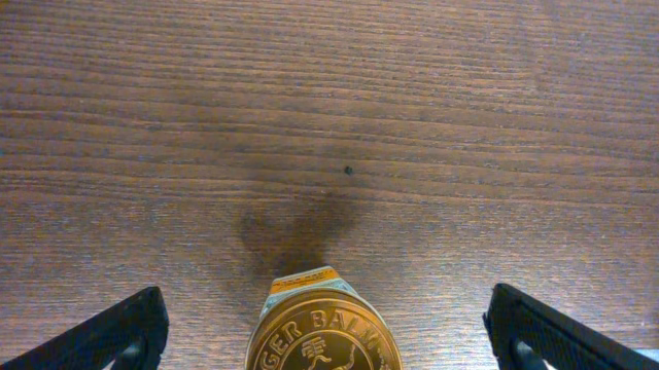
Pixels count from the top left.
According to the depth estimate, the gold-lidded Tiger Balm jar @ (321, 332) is 8.2 cm from the camera.
